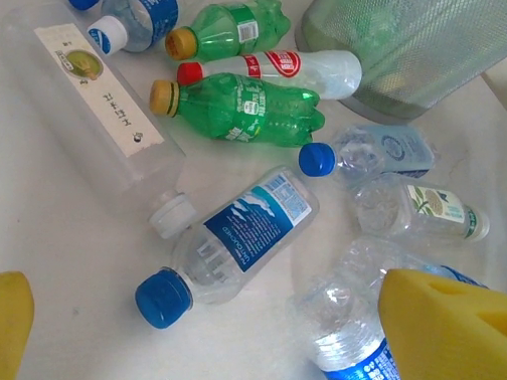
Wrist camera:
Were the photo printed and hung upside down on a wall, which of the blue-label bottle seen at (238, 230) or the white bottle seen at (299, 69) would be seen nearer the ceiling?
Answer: The blue-label bottle
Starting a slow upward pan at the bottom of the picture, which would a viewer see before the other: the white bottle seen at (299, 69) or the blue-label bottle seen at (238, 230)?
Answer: The blue-label bottle
